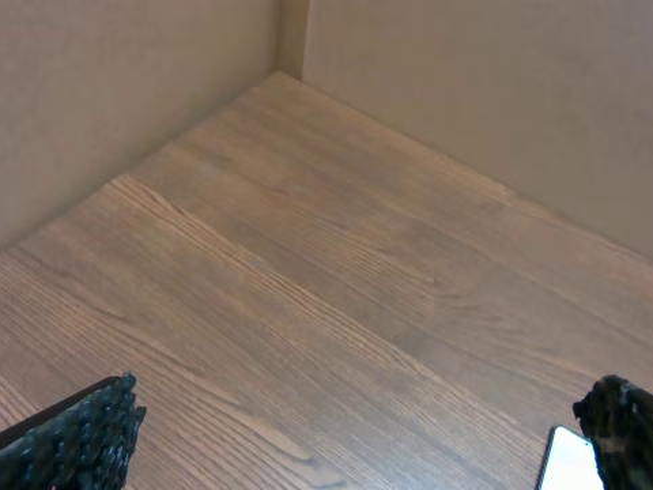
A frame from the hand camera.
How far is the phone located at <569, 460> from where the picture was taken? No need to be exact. It's about 475 mm away.
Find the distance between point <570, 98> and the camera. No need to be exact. It's 602 mm away.
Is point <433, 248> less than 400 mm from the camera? No
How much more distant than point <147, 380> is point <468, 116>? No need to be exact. Estimated 213 mm.
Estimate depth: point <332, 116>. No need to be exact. Somewhere near 801 mm.
